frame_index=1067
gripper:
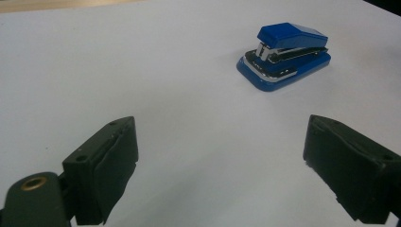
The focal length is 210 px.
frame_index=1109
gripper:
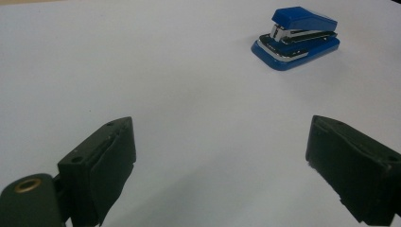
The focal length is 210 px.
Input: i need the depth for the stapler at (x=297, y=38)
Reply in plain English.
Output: Roughly 9.9 inches from the viewpoint.
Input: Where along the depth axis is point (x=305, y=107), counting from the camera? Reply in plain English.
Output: Roughly 8.3 inches.
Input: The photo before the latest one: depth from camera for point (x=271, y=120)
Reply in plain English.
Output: Roughly 8.0 inches from the viewpoint.
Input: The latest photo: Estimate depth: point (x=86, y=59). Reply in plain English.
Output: Estimated at 8.8 inches.
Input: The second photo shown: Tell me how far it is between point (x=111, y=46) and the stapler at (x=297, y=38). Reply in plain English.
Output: Straight line: 8.9 inches.
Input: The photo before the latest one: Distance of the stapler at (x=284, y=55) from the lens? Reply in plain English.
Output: That's 9.2 inches.
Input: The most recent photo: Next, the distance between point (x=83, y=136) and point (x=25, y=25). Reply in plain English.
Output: Roughly 7.9 inches.
